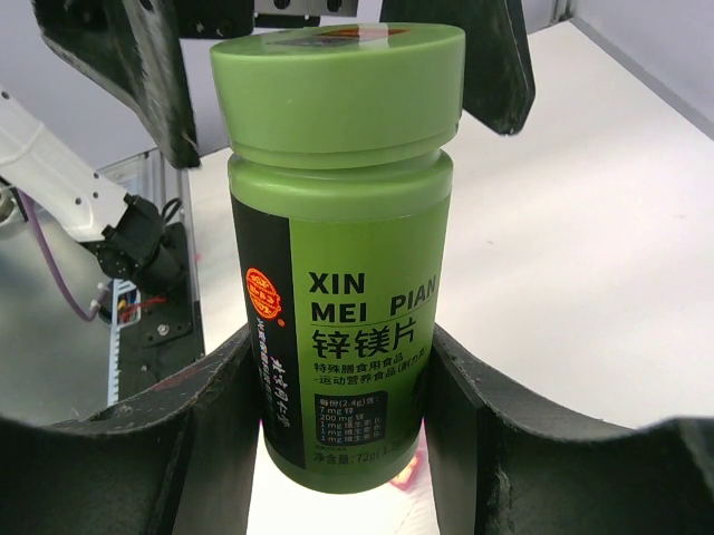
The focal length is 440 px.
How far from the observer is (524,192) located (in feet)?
1.891

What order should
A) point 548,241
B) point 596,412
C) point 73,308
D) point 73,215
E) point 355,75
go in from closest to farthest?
point 355,75 → point 596,412 → point 73,215 → point 548,241 → point 73,308

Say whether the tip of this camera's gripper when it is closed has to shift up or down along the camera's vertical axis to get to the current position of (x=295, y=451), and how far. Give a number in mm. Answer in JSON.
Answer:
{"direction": "down", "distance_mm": 28}

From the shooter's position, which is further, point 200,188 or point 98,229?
point 200,188

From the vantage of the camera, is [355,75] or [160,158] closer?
[355,75]

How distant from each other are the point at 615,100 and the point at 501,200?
0.247 m

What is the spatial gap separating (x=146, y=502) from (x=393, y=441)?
2.67 inches

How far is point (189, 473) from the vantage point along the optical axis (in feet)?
0.241

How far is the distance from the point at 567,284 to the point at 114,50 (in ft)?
1.625

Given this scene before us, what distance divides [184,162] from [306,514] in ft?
1.416

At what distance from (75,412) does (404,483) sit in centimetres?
41.2

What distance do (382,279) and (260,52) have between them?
0.150 ft

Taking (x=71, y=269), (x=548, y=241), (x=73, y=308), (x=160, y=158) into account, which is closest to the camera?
(x=548, y=241)

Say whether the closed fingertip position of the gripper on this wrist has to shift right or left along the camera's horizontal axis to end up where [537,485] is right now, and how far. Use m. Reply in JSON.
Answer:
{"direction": "right", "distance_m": 0.027}

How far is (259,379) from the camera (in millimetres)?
121

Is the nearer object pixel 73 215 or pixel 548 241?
pixel 73 215

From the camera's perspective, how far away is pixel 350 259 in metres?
0.083

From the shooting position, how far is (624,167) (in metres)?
0.565

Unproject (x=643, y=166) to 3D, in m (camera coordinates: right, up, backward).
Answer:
(0.371, 0.135, -0.560)

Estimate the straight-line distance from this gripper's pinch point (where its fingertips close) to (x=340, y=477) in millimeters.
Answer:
48

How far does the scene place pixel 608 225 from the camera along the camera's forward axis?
0.524 metres

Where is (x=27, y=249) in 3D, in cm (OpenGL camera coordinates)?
(-54.6, 3.7, -71.6)

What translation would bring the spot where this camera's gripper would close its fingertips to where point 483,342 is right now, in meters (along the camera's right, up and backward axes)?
(0.143, -0.059, -0.332)

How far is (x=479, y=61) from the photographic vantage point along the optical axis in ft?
0.397

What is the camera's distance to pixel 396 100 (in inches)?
2.78

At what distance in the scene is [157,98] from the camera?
8.0 cm

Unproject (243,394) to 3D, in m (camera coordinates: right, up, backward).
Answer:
(-0.028, -0.031, -0.109)
